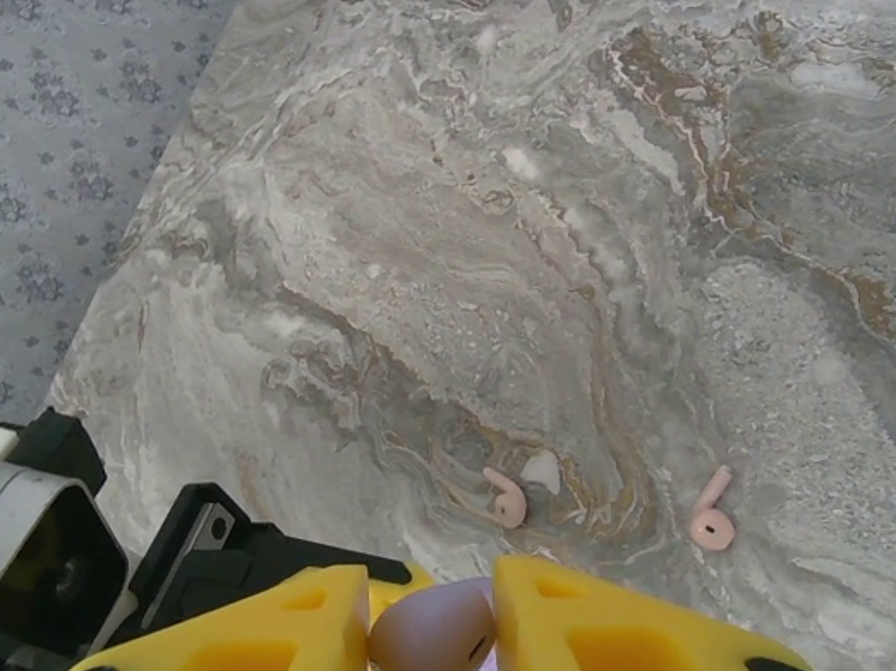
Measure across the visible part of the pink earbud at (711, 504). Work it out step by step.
Actual span ≈ 2.7 cm
Edge pixels: (711, 479), (711, 550)
Span in pixels = 550 − 479 = 71 px
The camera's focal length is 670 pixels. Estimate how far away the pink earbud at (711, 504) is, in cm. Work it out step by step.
Distance from the camera = focal length × actual span / span in pixels = 670 × 2.7 / 71 = 25.5 cm
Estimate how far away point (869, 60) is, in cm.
29.1
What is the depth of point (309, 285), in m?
0.47
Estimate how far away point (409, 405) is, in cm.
37.9
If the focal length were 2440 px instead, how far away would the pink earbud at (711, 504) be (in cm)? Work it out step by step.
Distance from the camera = focal length × actual span / span in pixels = 2440 × 2.7 / 71 = 92.8 cm
